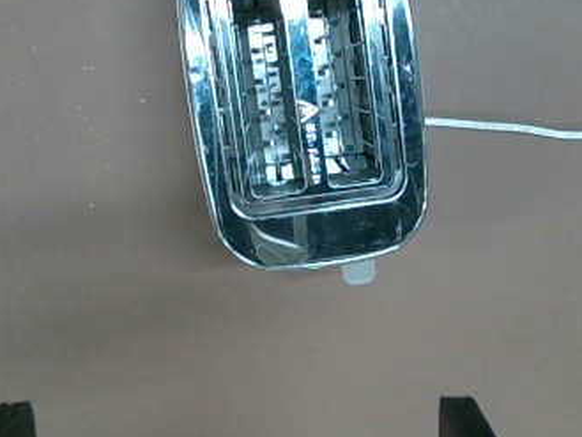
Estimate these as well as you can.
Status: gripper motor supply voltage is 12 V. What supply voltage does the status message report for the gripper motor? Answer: The reported supply voltage is 12 V.
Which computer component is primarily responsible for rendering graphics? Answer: The graphics processing unit (GPU)
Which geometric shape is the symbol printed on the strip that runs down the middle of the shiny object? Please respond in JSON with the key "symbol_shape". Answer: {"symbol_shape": "triangle"}
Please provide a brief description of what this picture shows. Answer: The picture shows a shiny two-slot toaster with a pale cord on a plain brownish-grey surface, viewed from above, with two dark gripper tips at the bottom edge.
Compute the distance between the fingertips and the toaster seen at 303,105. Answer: The fingertips are 12.1 inches from the toaster seen at 303,105.
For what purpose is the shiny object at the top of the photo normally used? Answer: It is normally used for toasting slices of bread.
